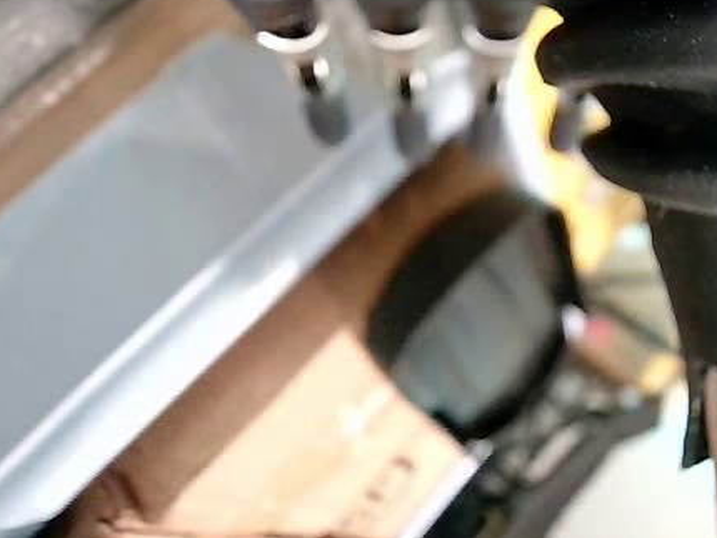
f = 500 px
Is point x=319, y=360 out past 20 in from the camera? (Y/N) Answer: N
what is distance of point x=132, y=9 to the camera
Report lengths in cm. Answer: I'd say 54.2 cm.
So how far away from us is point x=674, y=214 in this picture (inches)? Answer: It's roughly 2.6 in from the lens.
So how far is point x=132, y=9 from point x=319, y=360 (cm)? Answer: Close to 46.8 cm.
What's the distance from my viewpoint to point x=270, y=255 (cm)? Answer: Point x=270, y=255 sits about 23.9 cm away.
